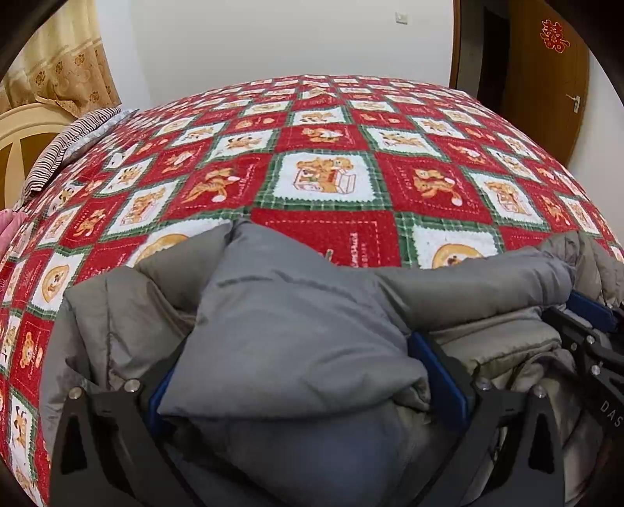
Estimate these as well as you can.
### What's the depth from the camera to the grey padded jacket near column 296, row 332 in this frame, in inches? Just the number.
2.7

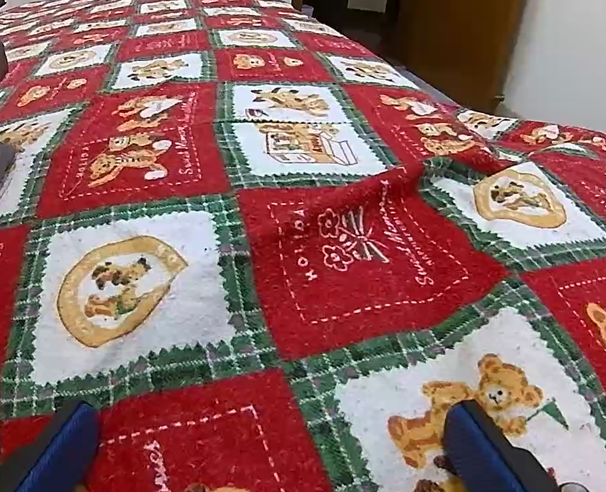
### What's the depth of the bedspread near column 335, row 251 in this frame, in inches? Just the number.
6.5

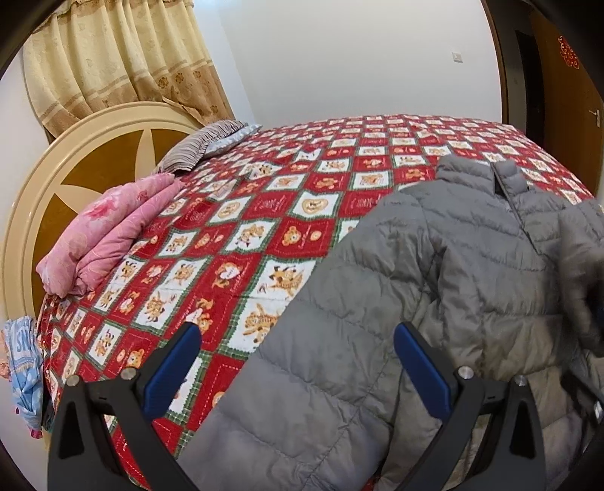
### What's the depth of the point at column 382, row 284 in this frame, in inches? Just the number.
8.7

